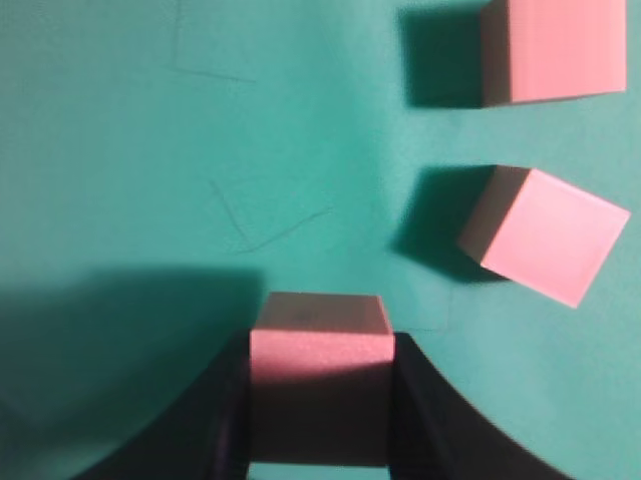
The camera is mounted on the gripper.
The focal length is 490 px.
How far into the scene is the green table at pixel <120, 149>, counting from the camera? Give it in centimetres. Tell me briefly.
From the viewpoint of this photo, the green table at pixel <120, 149> is 16.6 centimetres away.
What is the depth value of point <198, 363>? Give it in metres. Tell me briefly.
The estimated depth of point <198, 363> from the camera is 0.181 metres.
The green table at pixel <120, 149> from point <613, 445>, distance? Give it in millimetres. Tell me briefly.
The real-world distance between the green table at pixel <120, 149> and point <613, 445> is approximately 204 millimetres.
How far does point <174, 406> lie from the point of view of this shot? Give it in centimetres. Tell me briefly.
Point <174, 406> is at a depth of 8.5 centimetres.
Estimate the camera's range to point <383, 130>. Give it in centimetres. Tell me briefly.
Point <383, 130> lies at roughly 16.2 centimetres from the camera.
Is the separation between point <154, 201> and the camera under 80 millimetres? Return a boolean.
False
